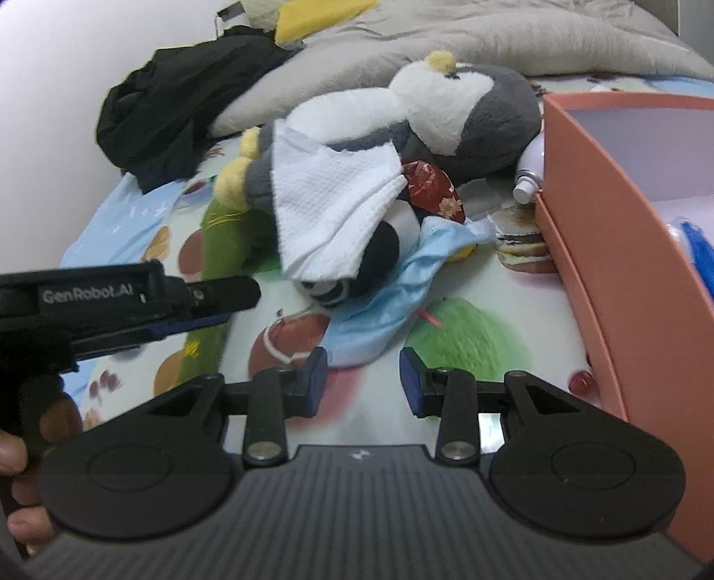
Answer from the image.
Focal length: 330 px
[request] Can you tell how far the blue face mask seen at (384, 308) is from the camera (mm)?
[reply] 225
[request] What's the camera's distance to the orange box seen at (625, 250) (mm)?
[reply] 123
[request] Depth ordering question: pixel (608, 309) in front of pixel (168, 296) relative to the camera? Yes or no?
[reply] No
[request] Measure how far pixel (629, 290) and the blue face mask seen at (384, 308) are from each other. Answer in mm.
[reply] 155
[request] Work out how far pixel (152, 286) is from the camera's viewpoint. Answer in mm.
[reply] 103
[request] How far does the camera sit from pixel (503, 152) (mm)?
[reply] 252
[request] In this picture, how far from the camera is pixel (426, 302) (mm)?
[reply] 246
